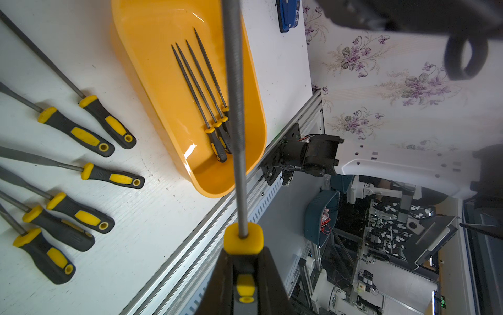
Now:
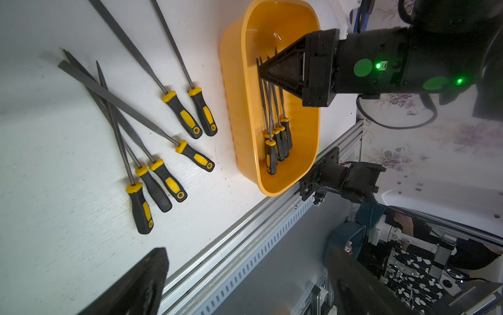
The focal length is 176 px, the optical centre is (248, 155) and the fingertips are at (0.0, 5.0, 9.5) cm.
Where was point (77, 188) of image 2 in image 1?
out of view
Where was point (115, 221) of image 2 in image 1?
[16, 281]
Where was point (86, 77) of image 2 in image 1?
out of view
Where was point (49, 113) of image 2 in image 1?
out of view
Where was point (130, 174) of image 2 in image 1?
[14, 223]
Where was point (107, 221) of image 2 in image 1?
[3, 285]
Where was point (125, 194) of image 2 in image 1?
[15, 248]
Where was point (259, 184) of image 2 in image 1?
[198, 189]
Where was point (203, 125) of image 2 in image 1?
[115, 138]
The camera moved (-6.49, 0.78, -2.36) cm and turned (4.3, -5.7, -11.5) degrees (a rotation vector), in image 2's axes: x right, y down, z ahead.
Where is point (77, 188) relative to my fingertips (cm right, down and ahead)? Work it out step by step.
In image 1: out of view, so can't triangulate
Depth by eye ≈ 17.2 cm
Right of the camera = (x - centre x) · depth / focal length = (77 - 248) · 17.2 / 176 = -16.7 cm
Down from the camera = (y - centre y) · depth / focal length = (188 - 155) · 17.2 / 176 = 3.2 cm
From the fingertips = (right, down, depth) - fingertips = (-16.7, 3.2, 17.2) - (0.0, 5.0, 9.5) = (-16.7, -1.8, 7.7) cm
Between the fingers? no
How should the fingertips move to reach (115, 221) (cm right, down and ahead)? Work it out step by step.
In image 1: (16, 281)
Lens distortion: small
Corrected for the turn = (16, 281) rotated by (-4.3, 5.7, 11.5) degrees = (31, 240)
Shift in x = 31 - 115 = -84 px
Pixels from centre = 31 - 248 = -217 px
Depth = (focal length · move right - pixels from centre · move ahead) / shift = (176 · (-6.49) - (-217) · (-2.36)) / (-84) = (-1142.24 - 512.12) / (-84) = -1654.36 / (-84) = 19.7 cm
Right of the camera ≈ -14.9 cm
Down from the camera ≈ 7.0 cm
From the fingertips = (right, down, depth) - fingertips = (-14.9, 7.0, 19.7) - (0.0, 5.0, 9.5) = (-14.9, 2.0, 10.2) cm
Between the fingers? no
